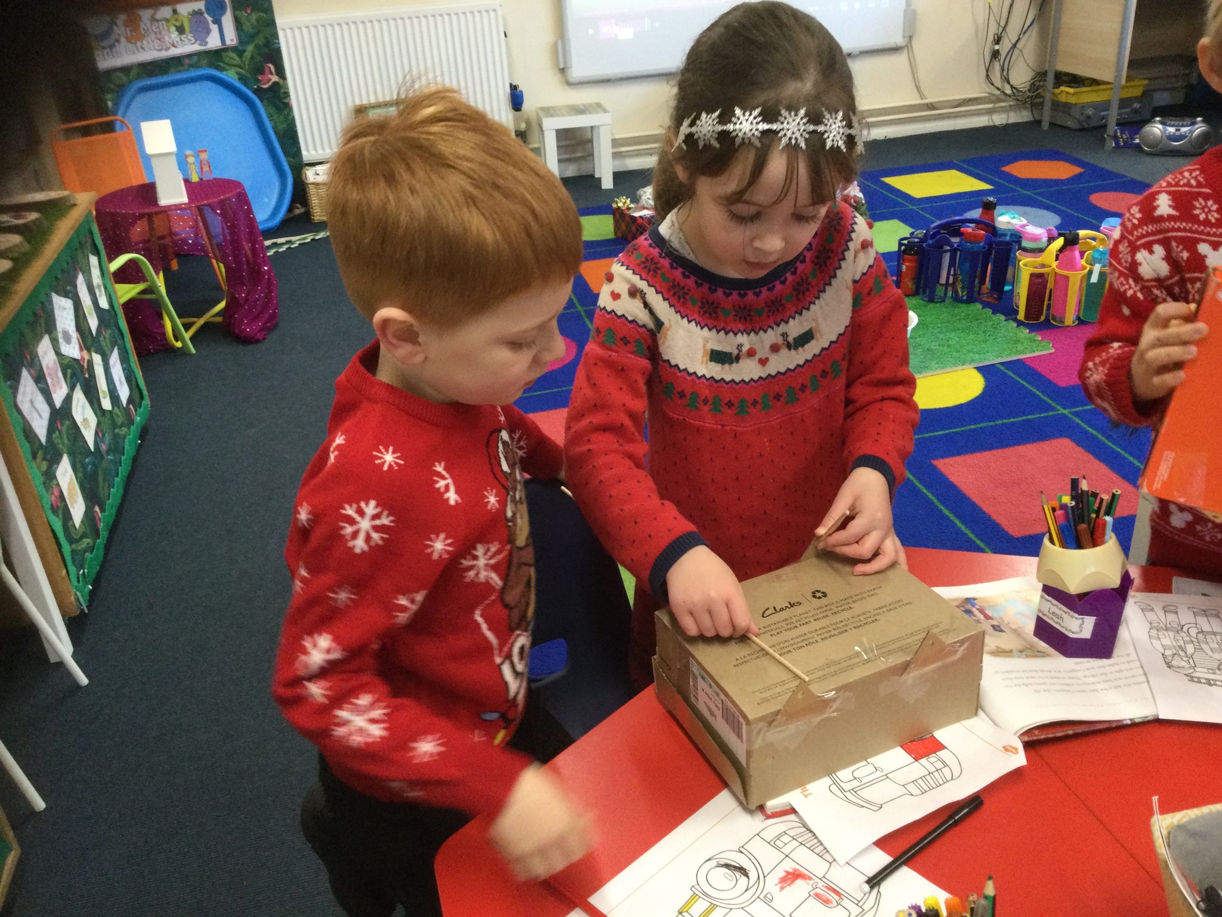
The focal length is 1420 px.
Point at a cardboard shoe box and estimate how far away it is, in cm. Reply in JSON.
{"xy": [845, 663], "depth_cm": 110.6}
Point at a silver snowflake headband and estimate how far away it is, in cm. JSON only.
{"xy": [758, 125], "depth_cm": 119.0}
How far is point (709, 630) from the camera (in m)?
1.132
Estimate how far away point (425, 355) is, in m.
1.124
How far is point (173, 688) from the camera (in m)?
1.779
